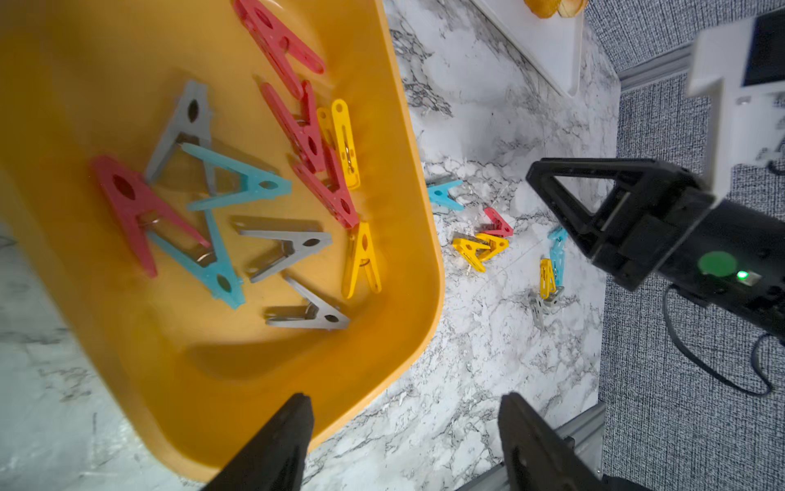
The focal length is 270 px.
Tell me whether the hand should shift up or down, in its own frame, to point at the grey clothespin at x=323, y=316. down
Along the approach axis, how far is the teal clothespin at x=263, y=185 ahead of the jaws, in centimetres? 10.0 cm
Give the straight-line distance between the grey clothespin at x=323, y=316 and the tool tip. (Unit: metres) 0.107 m
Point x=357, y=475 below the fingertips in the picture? yes
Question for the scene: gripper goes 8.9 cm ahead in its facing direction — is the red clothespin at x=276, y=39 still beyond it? yes
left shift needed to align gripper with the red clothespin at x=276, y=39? yes
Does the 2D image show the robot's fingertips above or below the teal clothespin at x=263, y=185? below
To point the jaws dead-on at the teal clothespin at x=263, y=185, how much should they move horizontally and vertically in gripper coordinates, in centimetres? 8.1 cm to the left, 4.6 cm up
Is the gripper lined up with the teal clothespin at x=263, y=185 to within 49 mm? no
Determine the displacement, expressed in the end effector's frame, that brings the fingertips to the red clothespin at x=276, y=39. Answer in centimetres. 7.4 cm to the left, 11.9 cm up, 13.8 cm forward
